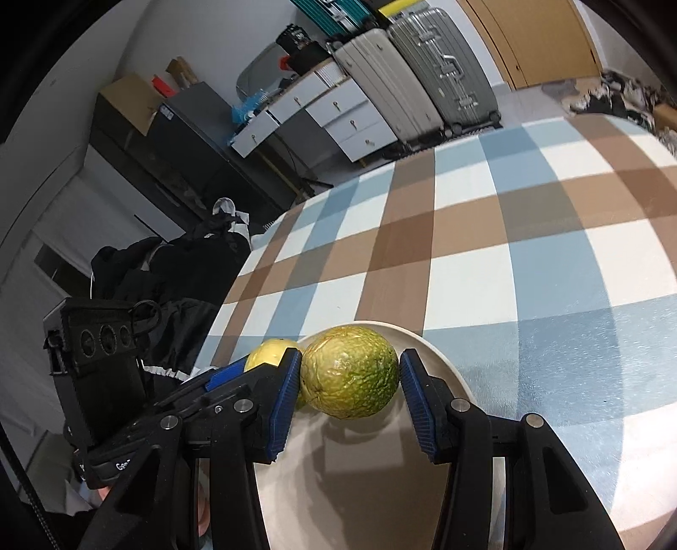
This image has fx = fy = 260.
Operator: how far apart the spot at 160,178 and the spot at 167,334
Give it in centimeters. No need to be exact.
Robot: 263
Operator: Which is nearer in depth, the spot at 167,334 or the spot at 275,241?
Robot: spot at 275,241
Operator: What's the z-distance of the spot at 149,367 from the camera (centimeters)? No need to be exact.
Robot: 62
Operator: Which one is farther, camera-wise: the spot at 160,178 or the spot at 195,278?
Robot: spot at 160,178
Operator: Is the distance from the camera to the spot at 505,411 greater than the distance to the spot at 159,367?
Robot: No.
Operator: distance the spot at 505,411 and the spot at 195,278
Give it in centimeters. No need to be exact.
Robot: 83
